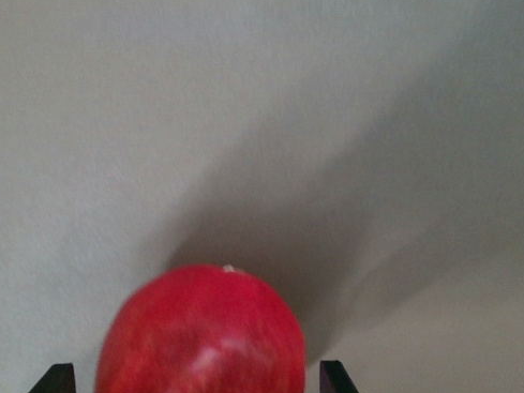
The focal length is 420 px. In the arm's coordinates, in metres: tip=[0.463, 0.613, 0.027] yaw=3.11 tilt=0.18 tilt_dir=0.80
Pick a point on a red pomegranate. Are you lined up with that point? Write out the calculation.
Red pomegranate: at (199, 365)
Where the gripper would land: (198, 368)
Error right in the picture ≈ 0.007 m
Error up in the picture ≈ 0.024 m
Picture right, in the arm's axes = (cos(yaw), sin(yaw)) = (cos(3.11), sin(3.11)) = (-1.000, 0.032)
Picture up, in the arm's axes = (-sin(yaw), cos(yaw)) = (-0.032, -1.000)
Move = error right · picture right + error up · picture up = 0.007 · (-1.000, 0.032) + 0.024 · (-0.032, -1.000) = (-0.008, -0.024) m
Target = tip + move = (0.463, 0.613) + (-0.008, -0.024) = (0.455, 0.589) m
Length of the move = √((-0.008)² + (-0.024)²) = 0.025 m
Lined up (within 0.02 m)? 0.025 ≥ 0.02, so no
